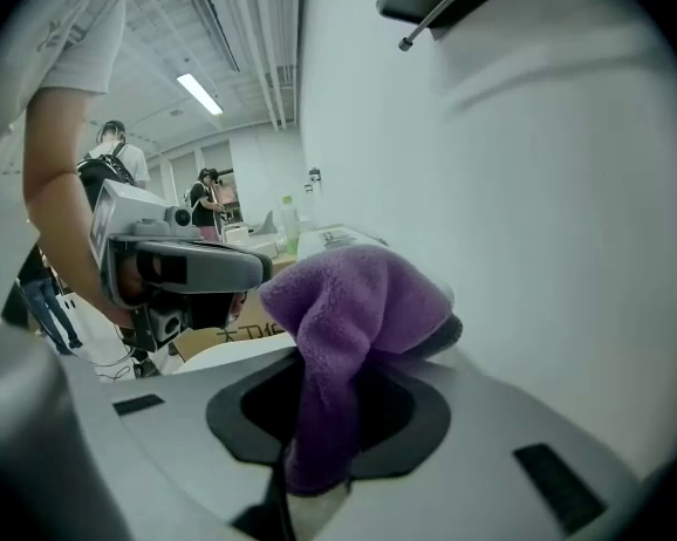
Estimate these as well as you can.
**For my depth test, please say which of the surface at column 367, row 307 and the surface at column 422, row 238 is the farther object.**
the surface at column 422, row 238

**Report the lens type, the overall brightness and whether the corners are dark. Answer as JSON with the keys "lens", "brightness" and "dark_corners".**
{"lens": "wide-angle fisheye", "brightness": "bright", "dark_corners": true}

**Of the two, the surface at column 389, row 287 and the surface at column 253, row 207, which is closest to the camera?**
the surface at column 389, row 287

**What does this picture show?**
A wide-angle view from a gripper holding a purple cloth, with someone's arm and a handheld device on the left and people in the room behind.

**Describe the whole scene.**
A fuzzy purple cloth is held up by a gripper in the foreground, next to a plain pale wall. On the left, a person's bare arm reaches in with a hand holding a grey and white handheld device. Behind it are a cardboard box, a bottle and other people standing in a room with a lit ceiling light.

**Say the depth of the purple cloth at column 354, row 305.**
roughly 0.086 metres

